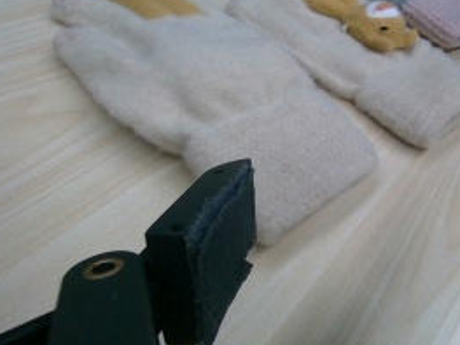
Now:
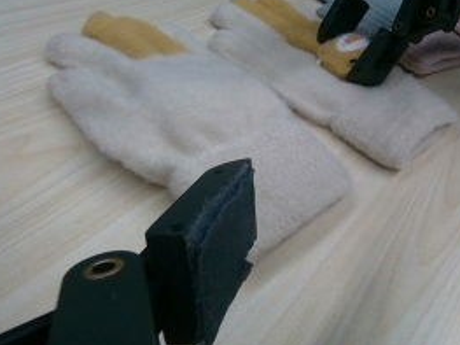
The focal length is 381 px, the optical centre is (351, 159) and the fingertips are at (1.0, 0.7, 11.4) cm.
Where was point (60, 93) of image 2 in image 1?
[66, 53]
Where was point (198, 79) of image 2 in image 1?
[215, 43]
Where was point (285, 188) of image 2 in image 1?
[309, 162]
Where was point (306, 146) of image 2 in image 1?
[330, 118]
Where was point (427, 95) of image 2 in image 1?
[457, 71]
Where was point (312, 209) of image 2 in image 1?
[336, 185]
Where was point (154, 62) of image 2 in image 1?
[167, 23]
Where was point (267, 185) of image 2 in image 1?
[289, 158]
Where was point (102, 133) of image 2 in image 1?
[112, 97]
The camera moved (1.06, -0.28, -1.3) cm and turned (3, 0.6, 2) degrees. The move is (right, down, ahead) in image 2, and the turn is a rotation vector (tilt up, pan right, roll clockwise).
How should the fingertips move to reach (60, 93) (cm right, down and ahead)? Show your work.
In image 1: (66, 53)
Lens distortion: small
Without the rotation = (66, 53) rotated by (-3, -0.6, -2) degrees = (60, 83)
Disparity in y = 83 − 93 = -10 px
Pixels from centre = 83 − 159 = -76 px
Depth = (focal length × move down − pixels from centre × move ahead) ÷ disparity = (381 × (-0.28) − (-76) × (-1.3)) ÷ (-10) = (-106.68 − 98.8) ÷ (-10) = -205.48 ÷ (-10) = 20.5 cm
Right of the camera ≈ -15.8 cm
Down from the camera ≈ -3.6 cm
From the fingertips = (right, down, depth) − fingertips = (-15.8, -3.6, 20.5) − (1.0, 0.7, 11.4) = (-16.8, -4.3, 9.1) cm
If I closed now, would that point be between the fingertips? no
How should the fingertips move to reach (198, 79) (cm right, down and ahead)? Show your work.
In image 1: (215, 43)
Lens distortion: small
Without the rotation = (215, 43) rotated by (-3, -0.6, -2) degrees = (209, 69)
Disparity in x = 209 − 198 = 11 px
Pixels from centre = 209 − 351 = -142 px
Depth = (focal length × move right − pixels from centre × move ahead) ÷ disparity = (381 × 1.06 − (-142) × (-1.3)) ÷ 11 = (403.86 − 184.6) ÷ 11 = 219.26 ÷ 11 = 19.9 cm
Right of the camera = (x − centre x) × depth ÷ focal length = (198 − 351) × 19.9 ÷ 381 = -8.0 cm
Down from the camera = (y − centre y) × depth ÷ focal length = (79 − 159) × 19.9 ÷ 381 = -4.2 cm
From the fingertips = (right, down, depth) − fingertips = (-8.0, -4.2, 19.9) − (1.0, 0.7, 11.4) = (-9.0, -4.9, 8.5) cm
If I closed now, would that point be between the fingertips? no
